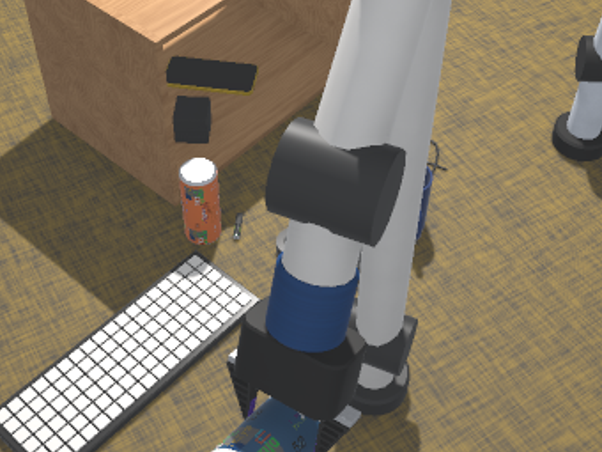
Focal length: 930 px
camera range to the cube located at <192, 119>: 1.43m.
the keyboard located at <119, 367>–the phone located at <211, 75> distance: 0.57m.
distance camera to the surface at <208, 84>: 1.55m.
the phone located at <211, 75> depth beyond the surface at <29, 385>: 0.38m.
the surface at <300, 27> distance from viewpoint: 1.66m.
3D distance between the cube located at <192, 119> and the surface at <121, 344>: 0.39m.
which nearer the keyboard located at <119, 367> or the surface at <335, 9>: The keyboard located at <119, 367>.
